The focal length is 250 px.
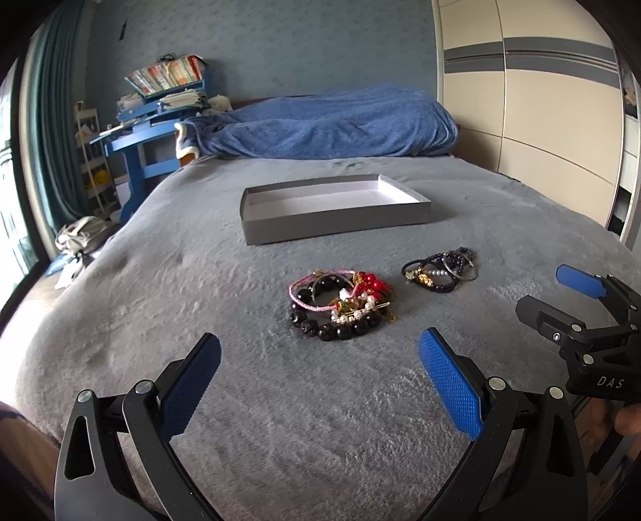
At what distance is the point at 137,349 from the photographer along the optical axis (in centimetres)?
16.9

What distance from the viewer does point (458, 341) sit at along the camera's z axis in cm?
17.3

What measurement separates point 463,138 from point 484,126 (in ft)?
0.910

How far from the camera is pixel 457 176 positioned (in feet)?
2.287

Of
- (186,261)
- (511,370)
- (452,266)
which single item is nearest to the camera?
(511,370)

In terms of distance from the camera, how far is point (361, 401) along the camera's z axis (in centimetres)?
13.8

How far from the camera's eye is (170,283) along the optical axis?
0.842 feet

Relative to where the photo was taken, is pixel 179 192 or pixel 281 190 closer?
pixel 281 190

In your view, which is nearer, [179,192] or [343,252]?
[343,252]

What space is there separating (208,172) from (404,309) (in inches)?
31.93

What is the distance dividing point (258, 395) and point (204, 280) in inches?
6.52

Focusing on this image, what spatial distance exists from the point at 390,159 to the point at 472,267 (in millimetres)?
806

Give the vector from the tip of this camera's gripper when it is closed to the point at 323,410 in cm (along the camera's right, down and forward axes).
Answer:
(0.2, 5.6, 0.4)

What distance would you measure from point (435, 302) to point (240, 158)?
106.8 cm

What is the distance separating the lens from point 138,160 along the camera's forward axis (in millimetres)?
1440

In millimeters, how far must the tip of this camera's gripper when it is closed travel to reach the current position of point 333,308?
70

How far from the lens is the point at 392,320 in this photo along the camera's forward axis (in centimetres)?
20.6

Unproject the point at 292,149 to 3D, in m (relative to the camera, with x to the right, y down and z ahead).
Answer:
(-0.125, -0.514, 1.014)

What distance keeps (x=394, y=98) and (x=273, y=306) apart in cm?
132.2

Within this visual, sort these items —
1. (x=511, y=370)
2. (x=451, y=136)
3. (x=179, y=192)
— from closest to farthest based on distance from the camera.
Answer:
1. (x=511, y=370)
2. (x=179, y=192)
3. (x=451, y=136)

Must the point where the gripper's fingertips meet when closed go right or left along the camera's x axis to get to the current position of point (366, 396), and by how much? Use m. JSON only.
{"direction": "right", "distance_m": 0.030}

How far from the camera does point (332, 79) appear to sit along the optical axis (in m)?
1.499

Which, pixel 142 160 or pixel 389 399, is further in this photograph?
pixel 142 160

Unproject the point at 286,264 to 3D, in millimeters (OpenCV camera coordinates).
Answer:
(-40, 0, 287)

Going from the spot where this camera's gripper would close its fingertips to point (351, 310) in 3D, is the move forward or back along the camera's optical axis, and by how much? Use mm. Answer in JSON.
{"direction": "forward", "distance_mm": 76}

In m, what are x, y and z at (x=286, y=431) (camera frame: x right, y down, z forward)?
(-0.020, 0.100, 0.123)

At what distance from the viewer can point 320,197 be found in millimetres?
481
